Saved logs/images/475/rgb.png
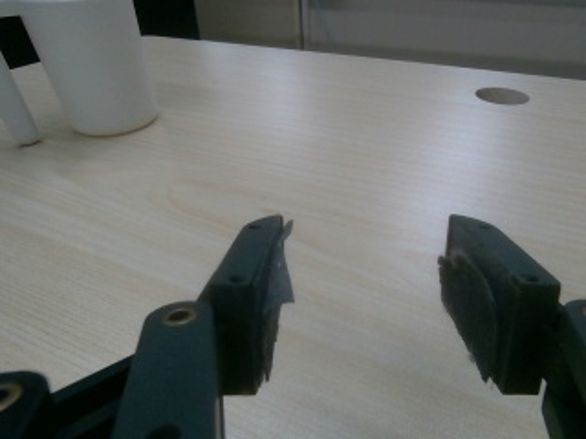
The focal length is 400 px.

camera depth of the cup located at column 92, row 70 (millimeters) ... 301
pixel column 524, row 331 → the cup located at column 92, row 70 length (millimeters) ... 324
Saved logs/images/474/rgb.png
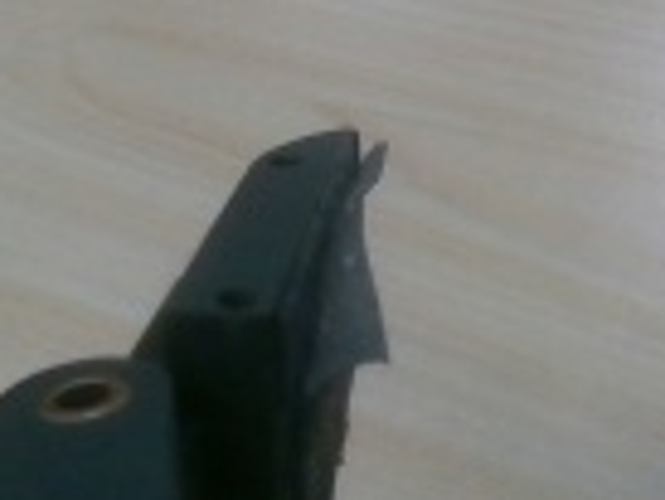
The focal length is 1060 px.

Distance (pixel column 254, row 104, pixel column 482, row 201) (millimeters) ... 61
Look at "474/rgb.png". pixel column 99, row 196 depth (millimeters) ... 219
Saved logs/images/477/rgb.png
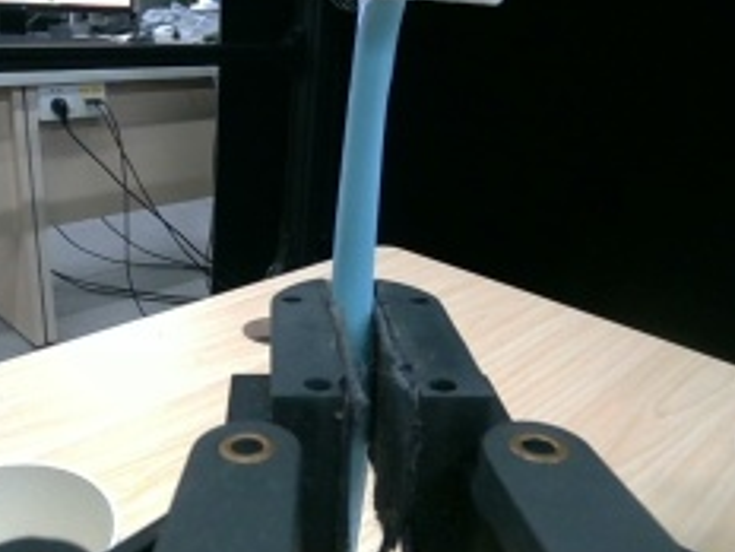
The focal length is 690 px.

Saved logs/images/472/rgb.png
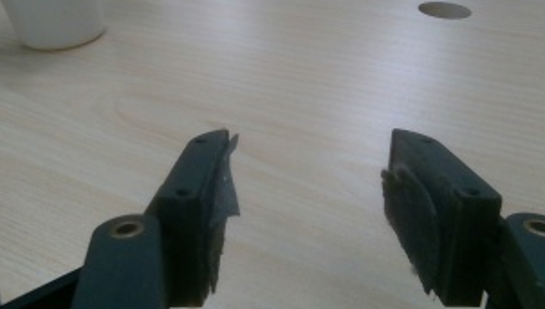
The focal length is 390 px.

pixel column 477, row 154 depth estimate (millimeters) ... 207
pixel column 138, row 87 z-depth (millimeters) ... 267
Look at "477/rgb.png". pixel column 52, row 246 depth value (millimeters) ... 2099
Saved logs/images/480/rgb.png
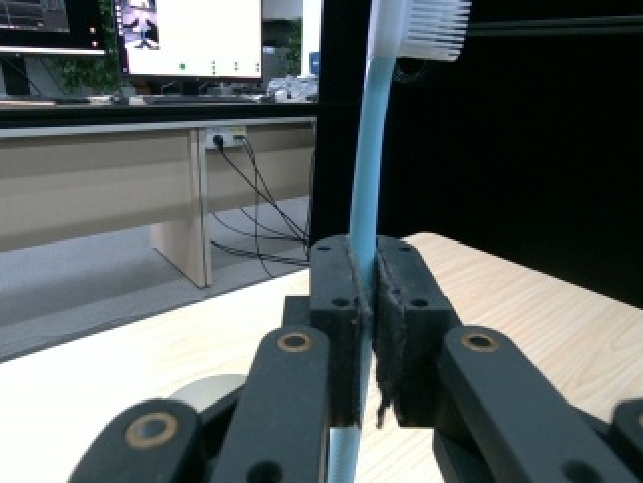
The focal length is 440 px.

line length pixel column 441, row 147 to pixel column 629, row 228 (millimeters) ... 564
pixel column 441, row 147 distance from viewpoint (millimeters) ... 1365
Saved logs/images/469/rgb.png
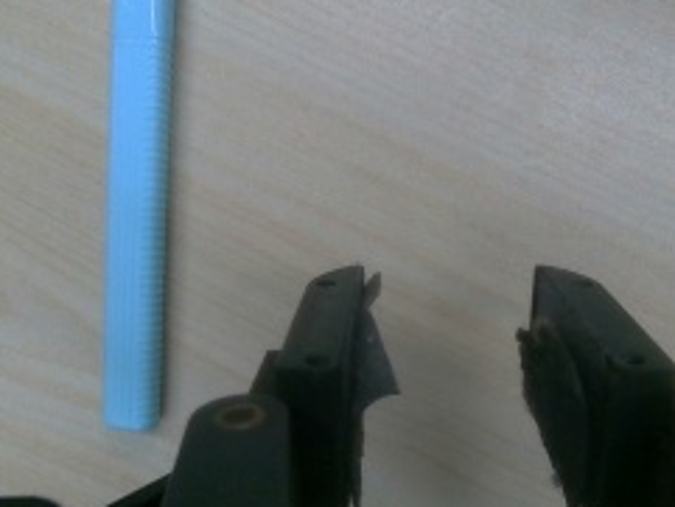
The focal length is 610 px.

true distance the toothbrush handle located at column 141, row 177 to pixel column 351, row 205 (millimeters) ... 48
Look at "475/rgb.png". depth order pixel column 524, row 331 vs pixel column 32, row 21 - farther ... pixel column 32, row 21
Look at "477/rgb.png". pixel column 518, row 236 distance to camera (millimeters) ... 1307
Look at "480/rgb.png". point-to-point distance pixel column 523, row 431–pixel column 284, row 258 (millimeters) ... 2072
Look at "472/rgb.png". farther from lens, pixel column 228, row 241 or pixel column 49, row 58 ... pixel column 49, row 58
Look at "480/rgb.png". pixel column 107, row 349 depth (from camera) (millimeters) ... 435
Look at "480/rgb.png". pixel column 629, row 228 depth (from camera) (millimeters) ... 1007
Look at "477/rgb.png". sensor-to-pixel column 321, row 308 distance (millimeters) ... 110
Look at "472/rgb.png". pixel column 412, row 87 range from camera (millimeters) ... 262
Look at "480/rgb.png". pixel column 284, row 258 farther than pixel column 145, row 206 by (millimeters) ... 477
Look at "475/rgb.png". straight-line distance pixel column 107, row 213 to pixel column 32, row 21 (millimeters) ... 150
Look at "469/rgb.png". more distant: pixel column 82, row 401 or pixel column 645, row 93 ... pixel column 82, row 401
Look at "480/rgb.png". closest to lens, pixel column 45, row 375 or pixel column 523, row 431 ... pixel column 523, row 431
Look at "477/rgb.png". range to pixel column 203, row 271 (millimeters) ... 2044
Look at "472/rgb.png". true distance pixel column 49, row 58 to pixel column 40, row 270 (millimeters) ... 207
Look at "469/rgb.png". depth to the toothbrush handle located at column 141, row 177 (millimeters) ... 142
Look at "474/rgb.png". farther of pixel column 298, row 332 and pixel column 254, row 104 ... pixel column 254, row 104
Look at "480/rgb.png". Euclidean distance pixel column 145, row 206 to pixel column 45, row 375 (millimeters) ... 1331
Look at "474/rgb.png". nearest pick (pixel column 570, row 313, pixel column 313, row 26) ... pixel column 570, row 313
